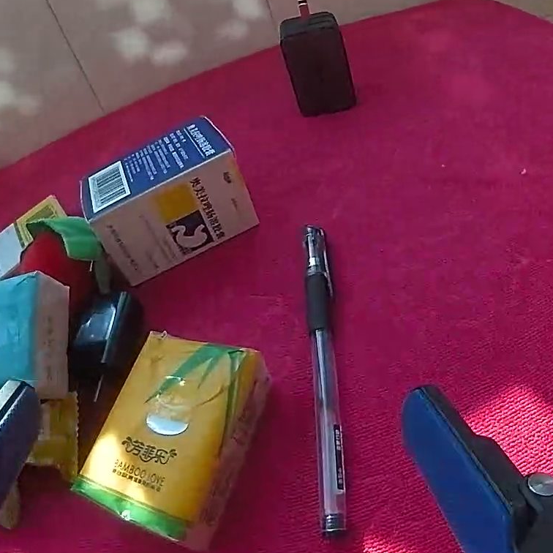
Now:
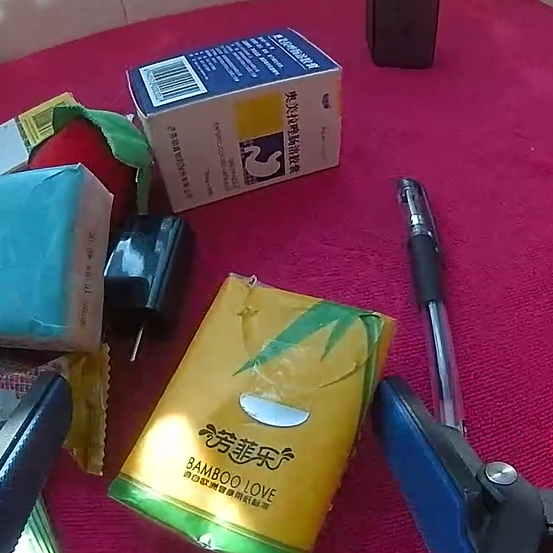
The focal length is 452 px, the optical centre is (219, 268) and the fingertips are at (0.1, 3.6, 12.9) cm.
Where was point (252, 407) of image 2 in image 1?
[153, 423]
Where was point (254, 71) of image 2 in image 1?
[166, 167]
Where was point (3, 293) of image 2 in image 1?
out of view
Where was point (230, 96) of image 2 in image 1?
[147, 193]
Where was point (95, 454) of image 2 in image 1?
[73, 468]
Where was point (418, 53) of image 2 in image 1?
[337, 97]
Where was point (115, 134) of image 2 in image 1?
[72, 238]
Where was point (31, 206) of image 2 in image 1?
[10, 303]
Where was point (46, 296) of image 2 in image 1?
[23, 363]
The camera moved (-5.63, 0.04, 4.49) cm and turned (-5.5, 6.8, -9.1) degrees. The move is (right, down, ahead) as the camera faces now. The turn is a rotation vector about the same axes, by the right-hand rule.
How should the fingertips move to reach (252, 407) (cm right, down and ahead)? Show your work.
Match in image 1: (153, 423)
Lens distortion: small
With the camera's turn undone = (153, 423) rotated by (5.5, -6.8, 9.1) degrees = (79, 363)
Parallax in x = 79 - 252 = -173 px
Pixels from centre = 79 - 219 = -140 px
Depth = (focal length × move right - pixels from centre × move ahead) / parallax = (452 × (-5.63) - (-140) × 4.49) / (-173) = (-2544.76 - (-628.6)) / (-173) = -1916.16 / (-173) = 11.1 cm
Right of the camera = (x - centre x) × depth / focal length = (252 - 219) × 11.1 / 452 = 0.8 cm
Down from the camera = (y - centre y) × depth / focal length = (407 - 268) × 11.1 / 452 = 3.4 cm
From the fingertips = (right, down, depth) - fingertips = (0.8, 3.4, 11.1) - (0.1, 3.6, 12.9) = (0.7, -0.2, -1.8) cm
If I closed now, would that point be between the fingertips? yes
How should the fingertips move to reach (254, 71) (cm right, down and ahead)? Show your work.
Match in image 1: (166, 167)
Lens distortion: large, but it has little effect on this depth
With the camera's turn undone = (166, 167) rotated by (5.5, -6.8, 9.1) degrees = (130, 106)
Parallax in x = 130 - 254 = -124 px
Pixels from centre = 130 - 219 = -89 px
Depth = (focal length × move right - pixels from centre × move ahead) / parallax = (452 × (-5.63) - (-89) × 4.49) / (-124) = (-2544.76 - (-399.61)) / (-124) = -2145.15 / (-124) = 17.3 cm
Right of the camera ≈ 1.4 cm
Down from the camera ≈ -8.1 cm
From the fingertips = (right, down, depth) - fingertips = (1.4, -8.1, 17.3) - (0.1, 3.6, 12.9) = (1.3, -11.7, 4.4) cm
If I closed now, would that point be between the fingertips? no
